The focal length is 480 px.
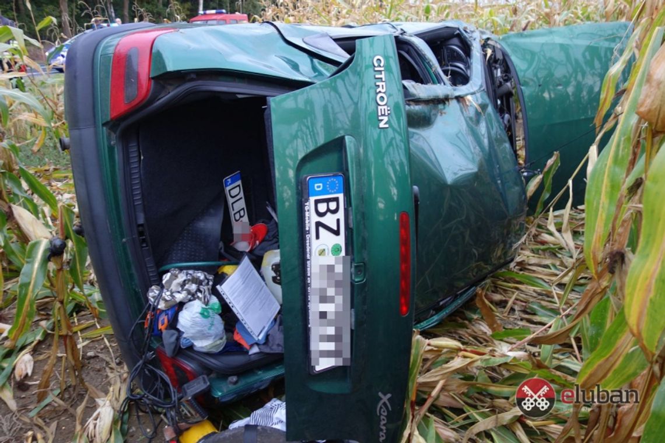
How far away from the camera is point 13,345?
8.80 ft

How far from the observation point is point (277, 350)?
2.14 m

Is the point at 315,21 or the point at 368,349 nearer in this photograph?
the point at 368,349

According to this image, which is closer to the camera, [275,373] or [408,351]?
[408,351]

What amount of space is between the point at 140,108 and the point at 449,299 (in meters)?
1.65

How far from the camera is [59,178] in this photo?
16.3 feet

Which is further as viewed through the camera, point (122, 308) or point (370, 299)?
point (122, 308)

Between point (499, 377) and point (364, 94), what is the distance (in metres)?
1.50

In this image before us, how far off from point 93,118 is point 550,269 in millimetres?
2836

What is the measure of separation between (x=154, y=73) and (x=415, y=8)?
583 centimetres

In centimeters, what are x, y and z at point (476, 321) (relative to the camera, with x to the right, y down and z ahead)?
(82, 56, 270)

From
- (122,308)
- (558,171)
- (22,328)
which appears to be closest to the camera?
(122,308)

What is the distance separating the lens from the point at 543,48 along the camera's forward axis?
351cm

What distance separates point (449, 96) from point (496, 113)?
603 mm

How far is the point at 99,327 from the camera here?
2936 mm

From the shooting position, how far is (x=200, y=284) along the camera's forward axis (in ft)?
7.05

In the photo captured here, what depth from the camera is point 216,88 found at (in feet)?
5.54

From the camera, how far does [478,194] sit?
2260mm

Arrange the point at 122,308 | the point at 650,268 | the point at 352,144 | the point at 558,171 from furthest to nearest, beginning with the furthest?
the point at 558,171
the point at 122,308
the point at 352,144
the point at 650,268

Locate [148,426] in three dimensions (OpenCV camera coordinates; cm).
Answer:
(-86, 96, 225)

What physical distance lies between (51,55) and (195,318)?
3.35 meters

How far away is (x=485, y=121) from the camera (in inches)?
102

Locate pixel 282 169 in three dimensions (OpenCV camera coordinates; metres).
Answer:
(-0.15, -0.16, 1.48)
